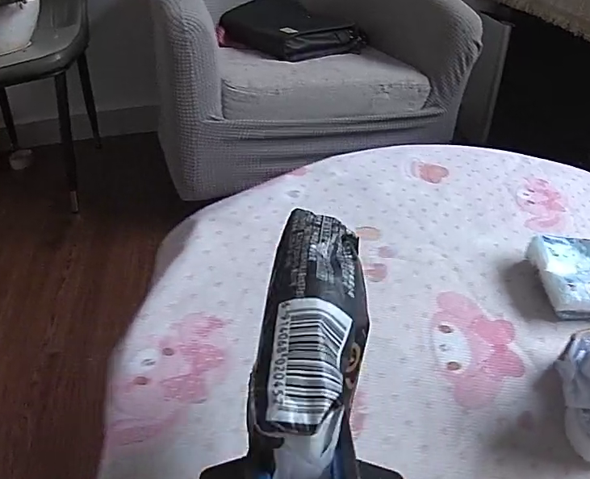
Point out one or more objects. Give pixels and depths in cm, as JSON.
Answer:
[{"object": "black snack wrapper", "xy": [315, 331], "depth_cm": 10.5}, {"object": "round tabletop", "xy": [507, 217], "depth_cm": 32.0}]

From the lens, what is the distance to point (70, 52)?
108.2cm

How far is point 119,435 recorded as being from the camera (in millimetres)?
176

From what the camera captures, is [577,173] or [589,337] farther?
[577,173]

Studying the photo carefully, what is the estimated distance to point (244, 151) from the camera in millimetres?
1032

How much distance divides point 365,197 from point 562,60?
1.459 meters

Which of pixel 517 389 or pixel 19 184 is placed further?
pixel 19 184

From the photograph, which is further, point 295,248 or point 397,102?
point 397,102

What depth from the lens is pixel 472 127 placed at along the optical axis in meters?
1.618

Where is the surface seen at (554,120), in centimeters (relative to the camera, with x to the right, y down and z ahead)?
(88.1, -43.1, 150.5)

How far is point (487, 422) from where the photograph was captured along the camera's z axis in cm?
18.8

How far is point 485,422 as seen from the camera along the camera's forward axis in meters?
0.188

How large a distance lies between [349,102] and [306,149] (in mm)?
140

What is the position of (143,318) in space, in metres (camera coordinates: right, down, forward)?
(-0.074, 0.037, 0.230)

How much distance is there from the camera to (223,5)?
1265mm

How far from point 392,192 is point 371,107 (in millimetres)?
780

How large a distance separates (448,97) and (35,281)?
41.12 inches

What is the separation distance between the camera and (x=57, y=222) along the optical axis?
1210mm
